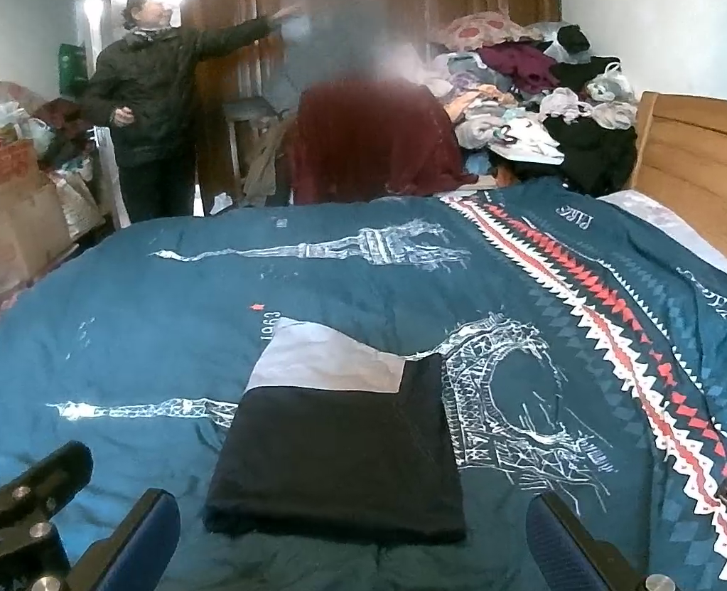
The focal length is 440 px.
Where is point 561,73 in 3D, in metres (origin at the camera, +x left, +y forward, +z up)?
(-0.796, 1.498, 0.945)

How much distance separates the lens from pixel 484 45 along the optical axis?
159.3 cm

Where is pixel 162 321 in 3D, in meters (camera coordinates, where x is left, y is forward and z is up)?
(0.368, 0.740, -0.038)

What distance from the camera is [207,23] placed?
1753mm

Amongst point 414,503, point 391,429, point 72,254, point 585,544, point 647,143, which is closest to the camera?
point 585,544

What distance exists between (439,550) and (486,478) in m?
0.102

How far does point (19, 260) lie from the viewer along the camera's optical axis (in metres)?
1.306

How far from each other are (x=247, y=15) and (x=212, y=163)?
2.594ft

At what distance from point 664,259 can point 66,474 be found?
92.5 cm

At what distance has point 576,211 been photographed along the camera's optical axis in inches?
43.75

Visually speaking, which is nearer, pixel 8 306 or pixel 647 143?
pixel 8 306

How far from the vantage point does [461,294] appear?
2.563 ft

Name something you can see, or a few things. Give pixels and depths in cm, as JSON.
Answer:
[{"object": "folded garment", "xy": [343, 454], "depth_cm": 42.8}]

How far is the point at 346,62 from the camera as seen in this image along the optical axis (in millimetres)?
1900

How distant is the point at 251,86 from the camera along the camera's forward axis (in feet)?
6.322

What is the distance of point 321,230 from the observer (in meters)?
1.172

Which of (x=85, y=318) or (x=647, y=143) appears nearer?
(x=85, y=318)

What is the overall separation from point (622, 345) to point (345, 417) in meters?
0.450
